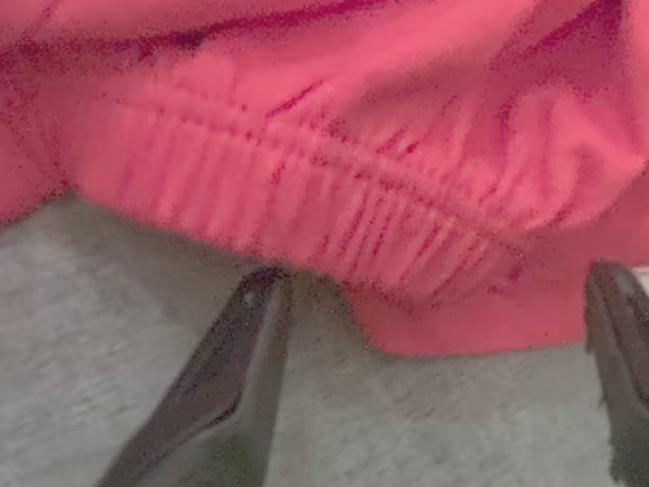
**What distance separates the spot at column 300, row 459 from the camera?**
Its depth is about 12.1 centimetres.

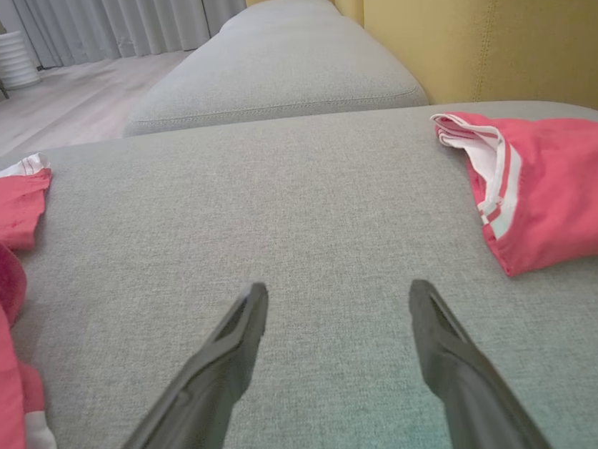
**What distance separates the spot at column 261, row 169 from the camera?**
Its depth is about 29.3 centimetres.

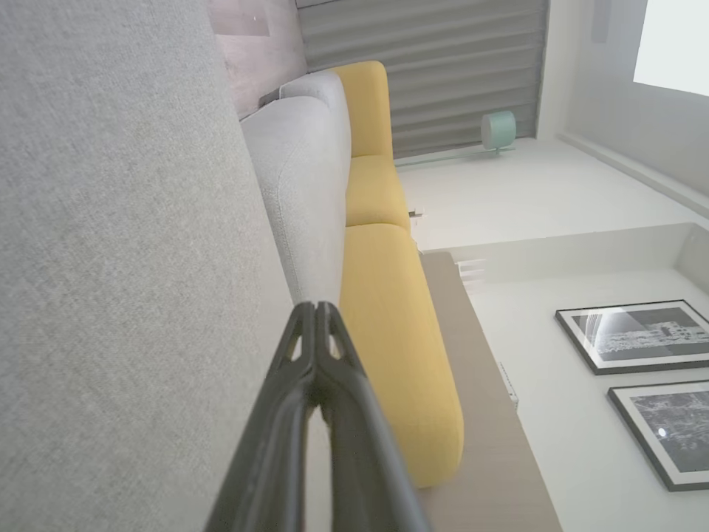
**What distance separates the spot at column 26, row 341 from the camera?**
Its depth is about 11.4 centimetres.

